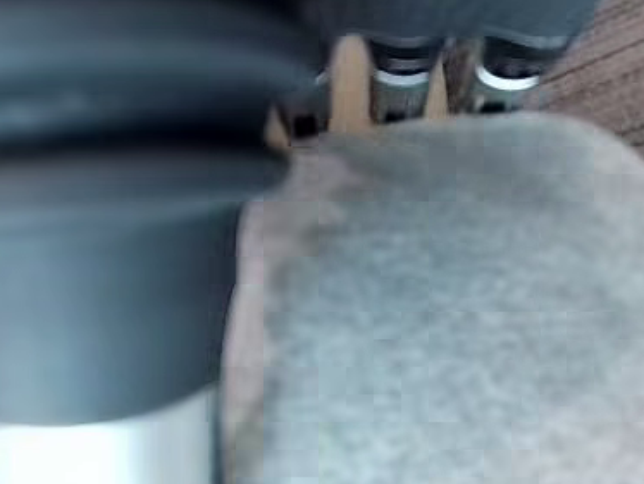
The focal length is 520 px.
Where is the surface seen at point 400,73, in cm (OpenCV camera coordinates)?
(1.8, -3.9, 12.8)

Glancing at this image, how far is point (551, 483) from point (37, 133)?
10.1 cm

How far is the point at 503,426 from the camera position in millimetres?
99

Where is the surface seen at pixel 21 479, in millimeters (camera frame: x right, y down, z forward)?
(-38, 30, 61)

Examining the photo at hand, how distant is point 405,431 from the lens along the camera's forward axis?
95 millimetres

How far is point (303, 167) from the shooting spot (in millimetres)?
116

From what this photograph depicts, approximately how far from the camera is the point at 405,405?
0.097m

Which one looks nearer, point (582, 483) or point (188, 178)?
point (188, 178)

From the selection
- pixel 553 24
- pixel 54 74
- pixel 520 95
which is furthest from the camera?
pixel 520 95

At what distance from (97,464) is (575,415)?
0.090 m

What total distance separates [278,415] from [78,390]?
0.041 m

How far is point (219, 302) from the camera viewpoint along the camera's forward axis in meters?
0.065

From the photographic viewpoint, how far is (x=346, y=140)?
12.4 centimetres

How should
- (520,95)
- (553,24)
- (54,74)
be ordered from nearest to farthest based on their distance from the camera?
(54,74) → (553,24) → (520,95)

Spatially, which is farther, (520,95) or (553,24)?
(520,95)

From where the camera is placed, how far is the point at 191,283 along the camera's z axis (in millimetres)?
60

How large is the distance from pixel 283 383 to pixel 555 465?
0.055 metres

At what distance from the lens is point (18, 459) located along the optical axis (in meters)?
0.060

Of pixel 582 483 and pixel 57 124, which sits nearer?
pixel 57 124

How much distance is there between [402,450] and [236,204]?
0.060 meters

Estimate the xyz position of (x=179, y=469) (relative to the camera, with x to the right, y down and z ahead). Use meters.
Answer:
(-0.018, 0.029, 0.062)

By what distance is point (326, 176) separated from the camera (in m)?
0.115
